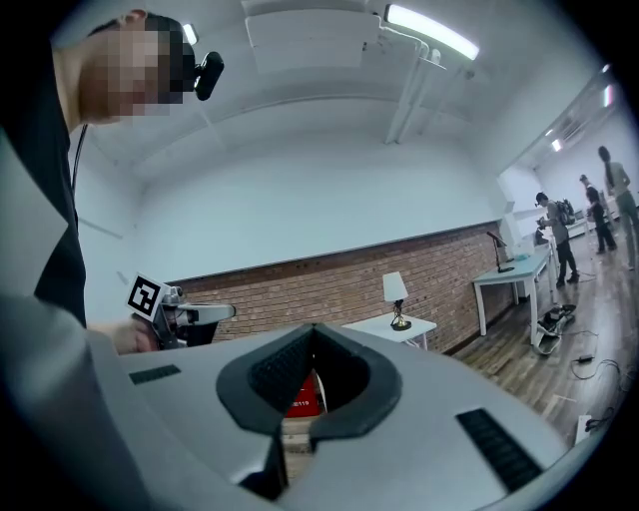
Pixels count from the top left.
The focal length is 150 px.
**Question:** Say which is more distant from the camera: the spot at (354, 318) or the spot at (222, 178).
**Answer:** Of the spot at (354, 318) and the spot at (222, 178), the one sitting further away is the spot at (222, 178).

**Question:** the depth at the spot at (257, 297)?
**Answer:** The distance between the lens and the spot at (257, 297) is 1.36 m.

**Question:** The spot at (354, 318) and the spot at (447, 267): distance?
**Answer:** The segment joining the spot at (354, 318) and the spot at (447, 267) has a length of 1.24 m.

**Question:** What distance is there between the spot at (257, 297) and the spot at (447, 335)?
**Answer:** The spot at (257, 297) and the spot at (447, 335) are 2.09 m apart.

